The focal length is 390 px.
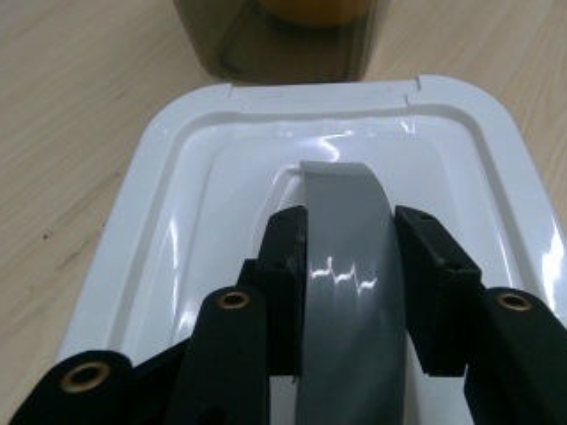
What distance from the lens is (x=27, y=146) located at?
10.85 inches

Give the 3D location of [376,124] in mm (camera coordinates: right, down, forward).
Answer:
(43, -40, 173)

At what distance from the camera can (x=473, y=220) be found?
5.15 inches

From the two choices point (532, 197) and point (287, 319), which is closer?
point (287, 319)

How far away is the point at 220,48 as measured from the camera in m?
0.265

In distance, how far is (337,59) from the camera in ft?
0.796

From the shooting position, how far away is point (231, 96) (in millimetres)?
190

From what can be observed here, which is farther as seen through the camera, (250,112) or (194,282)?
(250,112)

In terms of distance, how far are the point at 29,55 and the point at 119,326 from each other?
309mm

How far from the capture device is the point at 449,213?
0.444ft

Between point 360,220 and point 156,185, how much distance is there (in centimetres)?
10.3

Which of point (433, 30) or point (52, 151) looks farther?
point (433, 30)

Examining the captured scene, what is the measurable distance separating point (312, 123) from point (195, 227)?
0.071m

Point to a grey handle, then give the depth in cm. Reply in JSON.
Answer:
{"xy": [346, 266], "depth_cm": 8.6}

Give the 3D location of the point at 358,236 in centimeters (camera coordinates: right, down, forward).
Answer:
(1.8, 0.6, 9.1)

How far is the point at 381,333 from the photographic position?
0.265 feet

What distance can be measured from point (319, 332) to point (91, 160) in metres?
0.235

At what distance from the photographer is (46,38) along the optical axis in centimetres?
34.8
